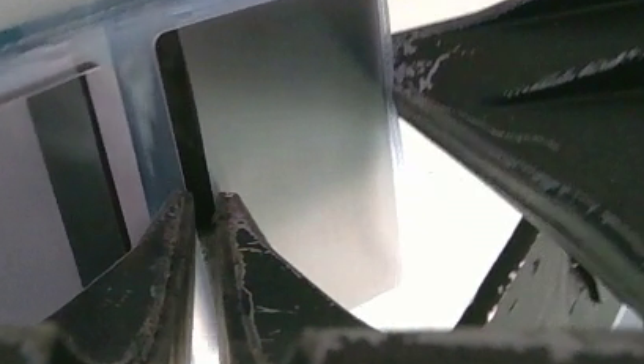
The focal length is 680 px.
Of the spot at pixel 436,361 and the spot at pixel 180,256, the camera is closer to the spot at pixel 436,361.
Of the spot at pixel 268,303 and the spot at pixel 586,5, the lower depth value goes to the spot at pixel 268,303.
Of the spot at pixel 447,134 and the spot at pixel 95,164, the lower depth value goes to the spot at pixel 95,164.
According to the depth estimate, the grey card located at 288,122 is 16 centimetres from the camera.
